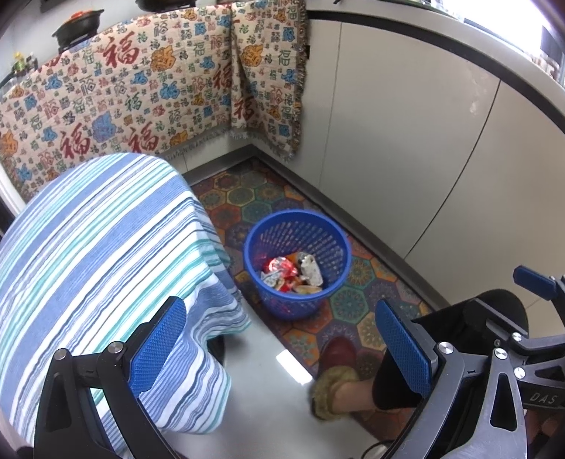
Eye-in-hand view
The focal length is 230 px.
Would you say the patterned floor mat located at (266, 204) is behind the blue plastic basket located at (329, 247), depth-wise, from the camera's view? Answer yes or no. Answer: yes
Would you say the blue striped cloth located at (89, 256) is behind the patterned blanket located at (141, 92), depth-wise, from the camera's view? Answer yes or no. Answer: no
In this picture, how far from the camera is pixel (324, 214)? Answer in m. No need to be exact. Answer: 0.92 meters
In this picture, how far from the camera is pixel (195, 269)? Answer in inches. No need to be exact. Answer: 11 inches
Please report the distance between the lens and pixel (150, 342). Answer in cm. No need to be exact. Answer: 7 centimeters
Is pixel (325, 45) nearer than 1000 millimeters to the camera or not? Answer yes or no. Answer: yes
